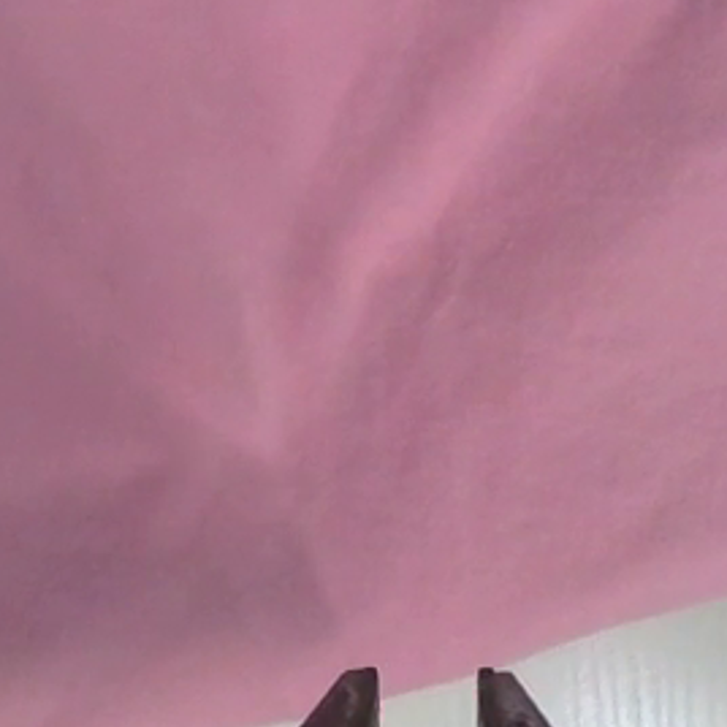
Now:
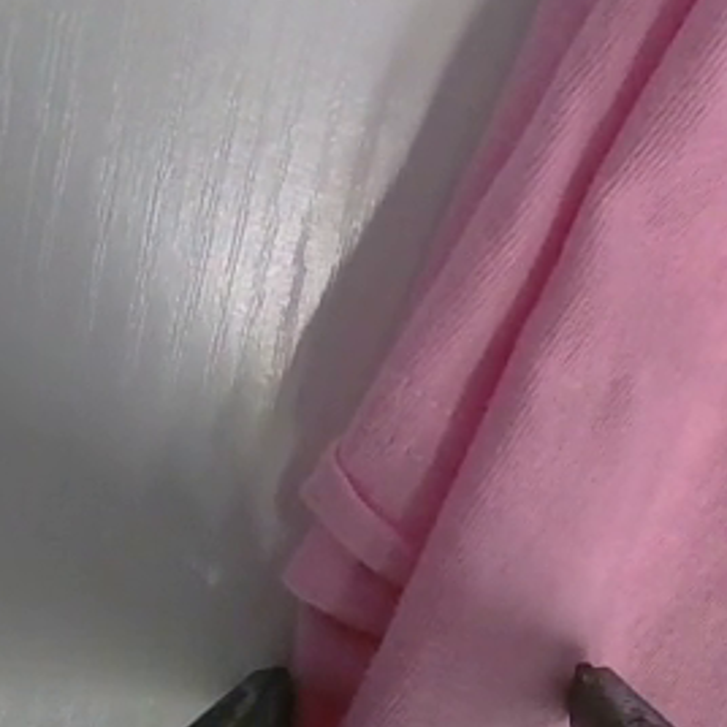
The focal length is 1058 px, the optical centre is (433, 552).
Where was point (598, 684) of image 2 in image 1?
on the gripper
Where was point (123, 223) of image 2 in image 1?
out of view
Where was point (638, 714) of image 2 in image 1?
on the gripper
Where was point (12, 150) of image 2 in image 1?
out of view
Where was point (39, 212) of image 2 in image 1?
out of view
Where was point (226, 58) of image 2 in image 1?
out of view
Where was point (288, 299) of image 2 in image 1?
out of view
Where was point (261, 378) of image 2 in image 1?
out of view
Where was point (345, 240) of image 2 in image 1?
out of view
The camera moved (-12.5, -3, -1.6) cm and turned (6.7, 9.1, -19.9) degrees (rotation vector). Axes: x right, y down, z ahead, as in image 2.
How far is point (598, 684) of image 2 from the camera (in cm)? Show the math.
In image 1: it moves with the camera, so can't triangulate
Depth by eye ≈ 13.4 cm
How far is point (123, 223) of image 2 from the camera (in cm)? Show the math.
In image 1: out of view, so can't triangulate
Depth by eye ≈ 11.5 cm
